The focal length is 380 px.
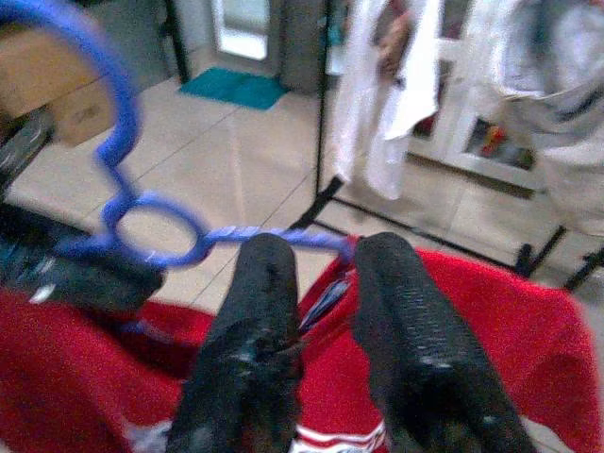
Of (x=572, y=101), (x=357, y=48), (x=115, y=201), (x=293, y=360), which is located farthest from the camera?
(x=357, y=48)

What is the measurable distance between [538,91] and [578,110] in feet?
0.407

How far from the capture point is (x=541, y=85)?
2.456 ft

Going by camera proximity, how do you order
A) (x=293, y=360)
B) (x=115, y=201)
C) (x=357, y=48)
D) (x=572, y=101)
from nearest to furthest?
1. (x=293, y=360)
2. (x=115, y=201)
3. (x=572, y=101)
4. (x=357, y=48)

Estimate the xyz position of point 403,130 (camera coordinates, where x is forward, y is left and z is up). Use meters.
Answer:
(0.741, -0.194, 0.176)

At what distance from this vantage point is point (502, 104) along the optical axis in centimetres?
77.9

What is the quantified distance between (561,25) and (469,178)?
2.321 feet

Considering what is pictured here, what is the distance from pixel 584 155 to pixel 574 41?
0.676ft

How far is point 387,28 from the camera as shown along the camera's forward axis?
71.0cm

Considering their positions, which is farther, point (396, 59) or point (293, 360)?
point (396, 59)

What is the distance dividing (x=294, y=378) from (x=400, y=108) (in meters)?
0.731

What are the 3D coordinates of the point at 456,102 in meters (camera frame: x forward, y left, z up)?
(1.200, -0.480, 0.374)

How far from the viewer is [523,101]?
685mm

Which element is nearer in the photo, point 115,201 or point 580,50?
point 115,201

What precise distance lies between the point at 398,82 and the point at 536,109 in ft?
0.812

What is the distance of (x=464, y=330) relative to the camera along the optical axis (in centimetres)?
6.3

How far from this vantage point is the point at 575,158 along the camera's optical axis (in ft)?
2.206

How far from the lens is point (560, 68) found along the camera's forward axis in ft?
2.339

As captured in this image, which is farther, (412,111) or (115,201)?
(412,111)

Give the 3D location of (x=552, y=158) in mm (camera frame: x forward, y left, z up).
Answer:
(708, -462, 118)

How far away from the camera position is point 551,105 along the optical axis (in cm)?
65.6

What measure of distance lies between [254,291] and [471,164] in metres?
1.381

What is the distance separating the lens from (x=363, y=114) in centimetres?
87.4
